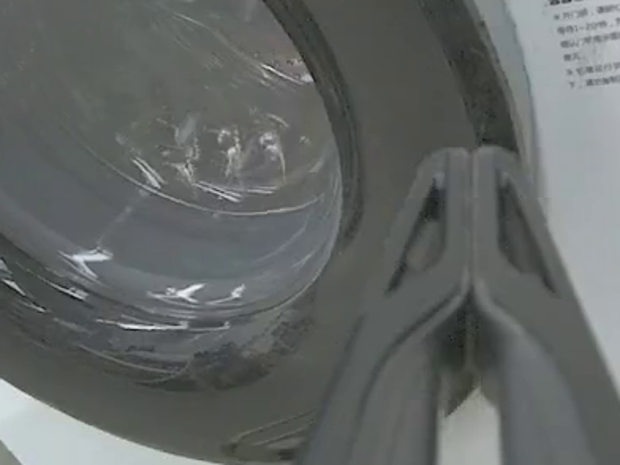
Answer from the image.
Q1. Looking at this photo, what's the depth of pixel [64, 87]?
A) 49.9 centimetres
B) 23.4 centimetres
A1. A) 49.9 centimetres

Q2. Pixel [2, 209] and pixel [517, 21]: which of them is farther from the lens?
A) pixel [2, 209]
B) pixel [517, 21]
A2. A) pixel [2, 209]

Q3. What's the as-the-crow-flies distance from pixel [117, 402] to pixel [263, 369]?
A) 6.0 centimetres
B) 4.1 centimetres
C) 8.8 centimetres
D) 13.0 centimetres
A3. D) 13.0 centimetres

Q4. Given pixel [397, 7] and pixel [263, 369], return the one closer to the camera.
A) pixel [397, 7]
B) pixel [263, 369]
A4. A) pixel [397, 7]

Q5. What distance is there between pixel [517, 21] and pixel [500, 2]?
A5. 1.3 centimetres.

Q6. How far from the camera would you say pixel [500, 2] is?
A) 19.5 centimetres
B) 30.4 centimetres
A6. B) 30.4 centimetres

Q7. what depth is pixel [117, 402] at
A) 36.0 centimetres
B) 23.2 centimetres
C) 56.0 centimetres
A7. C) 56.0 centimetres

